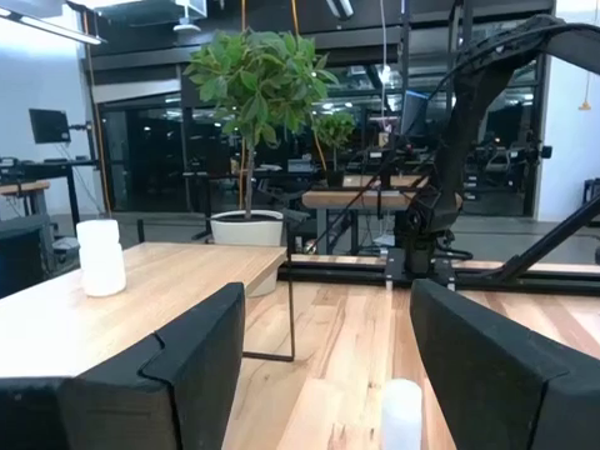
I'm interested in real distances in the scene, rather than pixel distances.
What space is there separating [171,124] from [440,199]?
165.06 inches

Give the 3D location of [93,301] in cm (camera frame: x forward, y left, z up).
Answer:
(31.9, 16.7, -6.2)

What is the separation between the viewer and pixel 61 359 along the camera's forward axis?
232 mm

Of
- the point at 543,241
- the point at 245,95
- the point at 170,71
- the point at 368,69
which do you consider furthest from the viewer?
the point at 170,71

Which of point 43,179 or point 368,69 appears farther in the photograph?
point 368,69

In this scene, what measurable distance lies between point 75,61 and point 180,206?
6.456ft

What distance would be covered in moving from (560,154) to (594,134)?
0.294 metres

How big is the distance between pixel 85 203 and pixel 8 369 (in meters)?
4.543

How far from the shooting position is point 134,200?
4595 millimetres

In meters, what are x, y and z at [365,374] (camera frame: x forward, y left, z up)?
(0.469, -0.076, -0.174)

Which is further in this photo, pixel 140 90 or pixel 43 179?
pixel 140 90

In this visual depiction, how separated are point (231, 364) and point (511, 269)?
2.430 ft

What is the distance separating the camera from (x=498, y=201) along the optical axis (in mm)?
3966

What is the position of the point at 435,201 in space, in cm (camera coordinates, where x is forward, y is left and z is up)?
(68.4, -22.7, 3.8)

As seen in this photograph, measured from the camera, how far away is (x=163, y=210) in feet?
14.977

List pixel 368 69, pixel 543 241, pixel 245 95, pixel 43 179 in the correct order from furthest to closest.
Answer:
pixel 368 69 → pixel 43 179 → pixel 543 241 → pixel 245 95

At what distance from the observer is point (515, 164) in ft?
6.280

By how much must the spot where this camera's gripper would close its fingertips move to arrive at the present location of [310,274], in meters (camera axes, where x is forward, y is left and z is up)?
(0.678, -0.013, -0.076)

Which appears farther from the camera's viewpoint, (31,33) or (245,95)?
(31,33)

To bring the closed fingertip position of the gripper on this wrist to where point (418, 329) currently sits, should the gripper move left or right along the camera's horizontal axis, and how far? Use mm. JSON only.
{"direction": "right", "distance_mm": 22}

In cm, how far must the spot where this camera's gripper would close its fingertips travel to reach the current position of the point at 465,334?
4.0

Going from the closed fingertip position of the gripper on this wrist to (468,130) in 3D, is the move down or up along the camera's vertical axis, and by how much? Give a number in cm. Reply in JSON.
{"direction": "up", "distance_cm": 16.6}

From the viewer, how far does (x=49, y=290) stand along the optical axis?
34.9 centimetres

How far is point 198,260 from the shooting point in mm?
430

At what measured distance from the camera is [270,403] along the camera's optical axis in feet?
1.379

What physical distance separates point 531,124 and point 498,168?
235.5 cm

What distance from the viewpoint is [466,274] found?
2.398 ft
